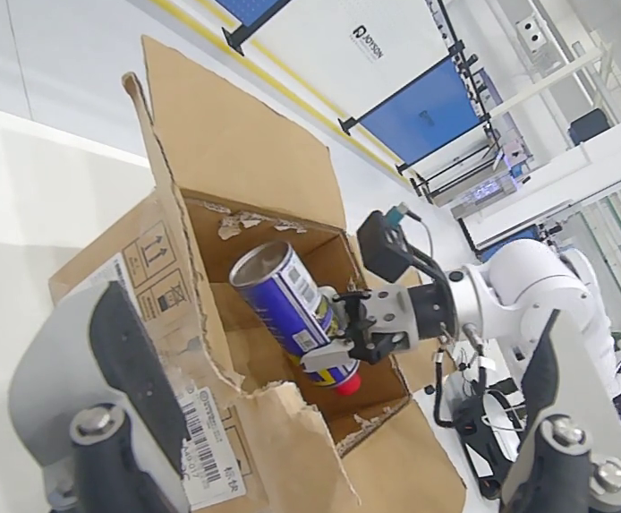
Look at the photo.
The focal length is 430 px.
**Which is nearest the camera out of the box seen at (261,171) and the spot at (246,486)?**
spot at (246,486)

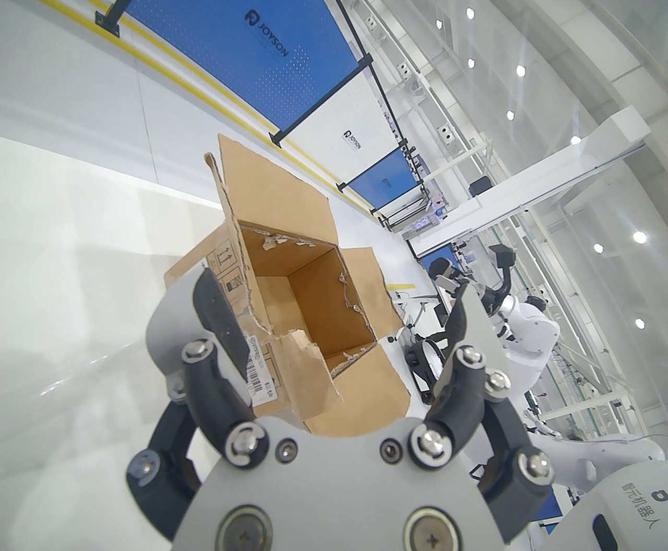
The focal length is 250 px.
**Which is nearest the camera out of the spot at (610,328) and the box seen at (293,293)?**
box seen at (293,293)

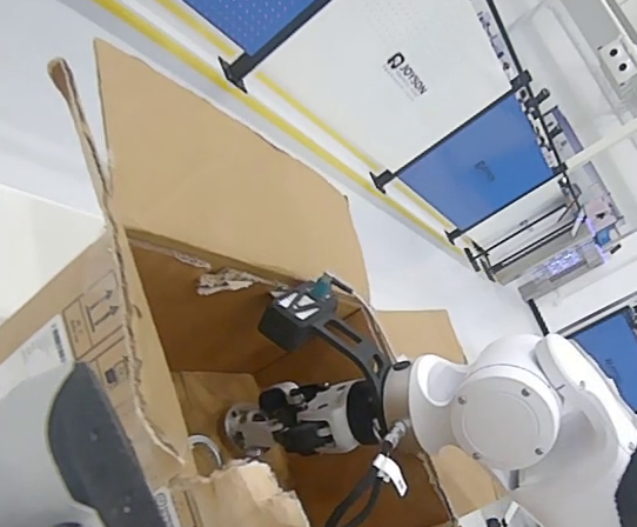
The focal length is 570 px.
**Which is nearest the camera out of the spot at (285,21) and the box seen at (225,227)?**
box seen at (225,227)

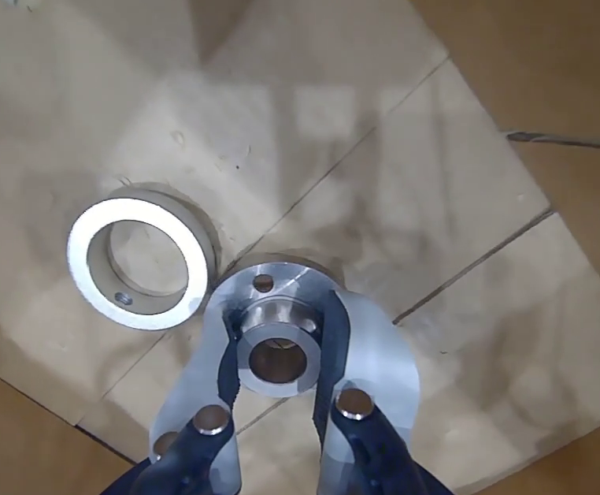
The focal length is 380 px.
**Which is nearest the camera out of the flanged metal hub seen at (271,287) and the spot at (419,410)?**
flanged metal hub seen at (271,287)

